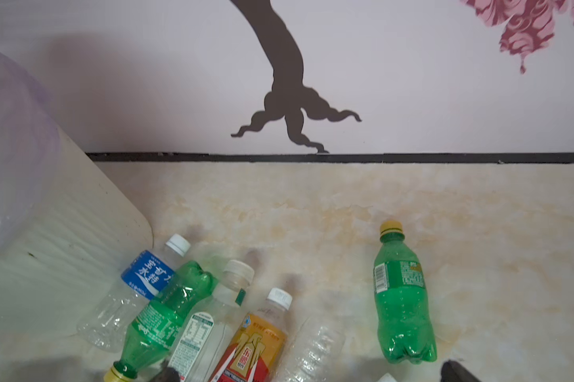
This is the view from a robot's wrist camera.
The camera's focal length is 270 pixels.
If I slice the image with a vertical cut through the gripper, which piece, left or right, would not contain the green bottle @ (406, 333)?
left
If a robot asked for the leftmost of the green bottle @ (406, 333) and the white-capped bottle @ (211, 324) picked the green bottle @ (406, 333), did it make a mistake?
yes
